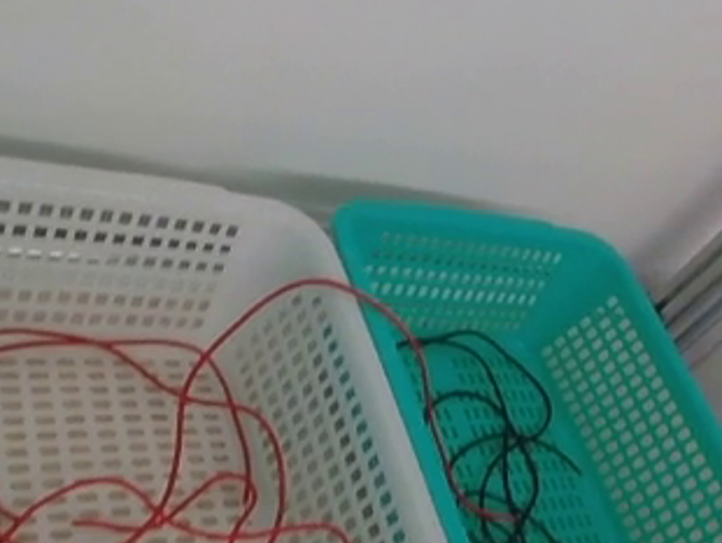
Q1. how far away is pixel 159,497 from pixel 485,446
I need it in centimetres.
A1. 24.4

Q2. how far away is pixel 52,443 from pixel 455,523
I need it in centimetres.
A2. 21.5

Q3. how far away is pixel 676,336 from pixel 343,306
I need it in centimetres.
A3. 52.5

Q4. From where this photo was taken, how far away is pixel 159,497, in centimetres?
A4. 49.4

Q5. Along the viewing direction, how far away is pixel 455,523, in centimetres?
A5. 44.6

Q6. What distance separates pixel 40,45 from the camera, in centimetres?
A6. 54.1

